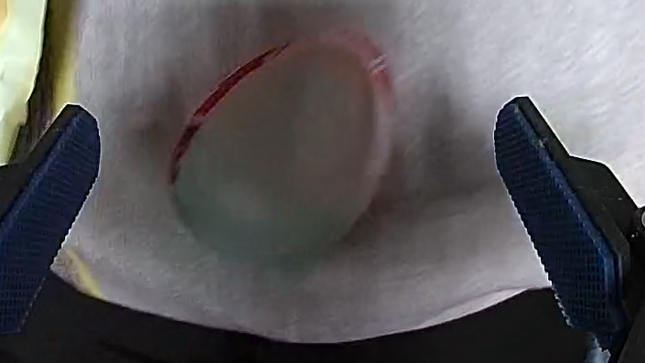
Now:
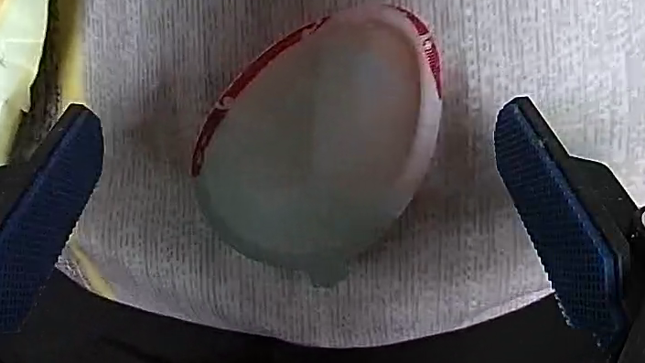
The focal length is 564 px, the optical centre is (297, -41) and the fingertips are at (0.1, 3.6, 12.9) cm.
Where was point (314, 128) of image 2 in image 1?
[276, 142]
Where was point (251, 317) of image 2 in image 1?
[227, 314]
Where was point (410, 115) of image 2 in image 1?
[364, 132]
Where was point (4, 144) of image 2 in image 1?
[3, 153]
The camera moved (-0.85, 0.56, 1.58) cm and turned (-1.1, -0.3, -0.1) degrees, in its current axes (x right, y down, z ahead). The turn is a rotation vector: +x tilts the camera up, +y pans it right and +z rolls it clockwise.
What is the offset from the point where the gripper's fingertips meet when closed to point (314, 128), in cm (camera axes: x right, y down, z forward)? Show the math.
Same point in image 1: (276, 142)
Lens distortion: small
With the camera's turn undone = (276, 142) rotated by (1.1, 0.3, 0.1) degrees = (279, 130)
Disparity in x = 279 − 314 = -35 px
Pixels from centre = 279 − 297 = -18 px
Depth = (focal length × move right − pixels from centre × move ahead) ÷ disparity = (564 × (-0.85) − (-18) × 1.58) ÷ (-35) = (-479.4 − (-28.44)) ÷ (-35) = -450.96 ÷ (-35) = 12.9 cm
Right of the camera = (x − centre x) × depth ÷ focal length = (314 − 297) × 12.9 ÷ 564 = 0.4 cm
Down from the camera = (y − centre y) × depth ÷ focal length = (128 − (-41)) × 12.9 ÷ 564 = 3.9 cm
Offset = (right, down, depth) − fingertips = (0.4, 3.9, 12.9) − (0.1, 3.6, 12.9) = (0.3, 0.3, 0.0) cm
Would closing now pinch that exact spot? yes
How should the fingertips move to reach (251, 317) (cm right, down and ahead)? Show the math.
Same point in image 1: (227, 314)
Lens distortion: too large to triangulate
Depth by eye ≈ 15.2 cm
Right of the camera ≈ -1.5 cm
Down from the camera ≈ 11.4 cm
Offset = (right, down, depth) − fingertips = (-1.5, 11.4, 15.2) − (0.1, 3.6, 12.9) = (-1.6, 7.8, 2.3) cm
Would closing now pinch that exact spot? no
